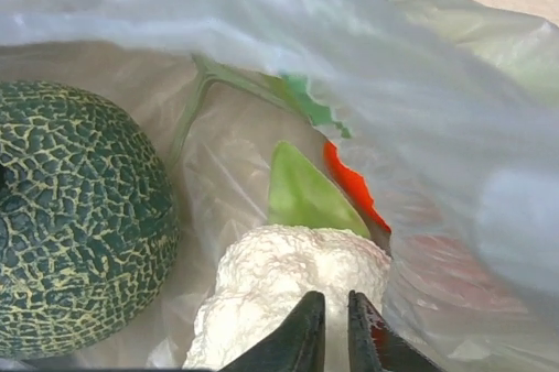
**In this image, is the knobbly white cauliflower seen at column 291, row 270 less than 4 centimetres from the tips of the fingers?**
Yes.

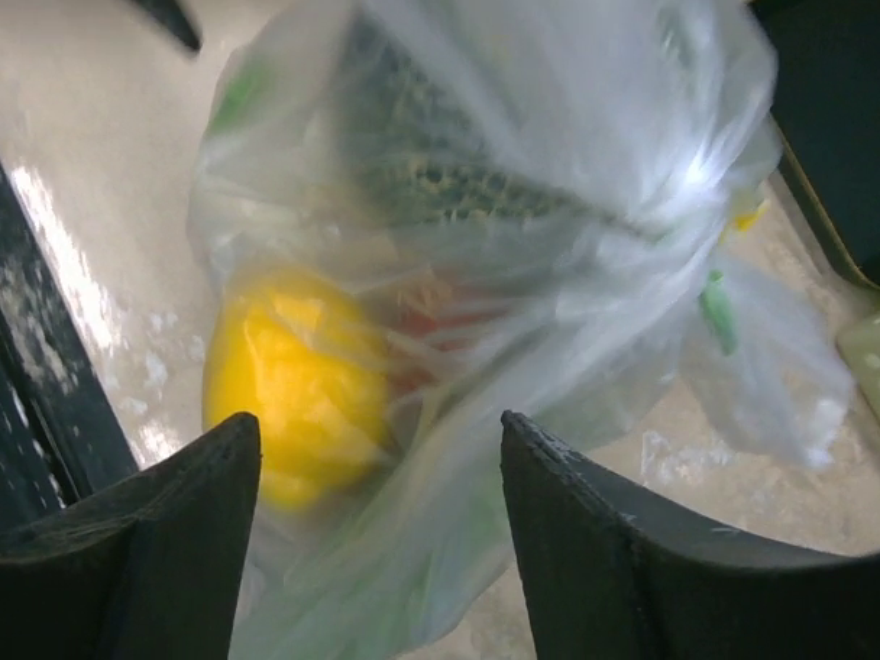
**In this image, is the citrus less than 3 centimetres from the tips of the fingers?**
No.

